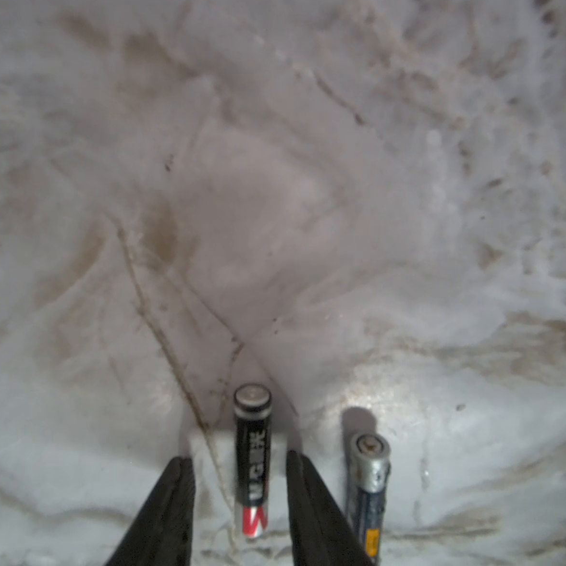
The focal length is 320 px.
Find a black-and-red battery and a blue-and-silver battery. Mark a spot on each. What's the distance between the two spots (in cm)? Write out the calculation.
Black-and-red battery: at (250, 453), depth ≈ 8.4 cm
Blue-and-silver battery: at (368, 484), depth ≈ 8.7 cm
Offset in the image plane ≈ 3.4 cm
Depth offset = 8.7 − 8.4 = 0.3 cm
Distance = √(offset in the image plane² + depth offset²) = √(3.4² + 0.3²) = 3.4 cm
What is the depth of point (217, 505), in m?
0.102
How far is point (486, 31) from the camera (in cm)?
6.1
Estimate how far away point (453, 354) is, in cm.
8.2
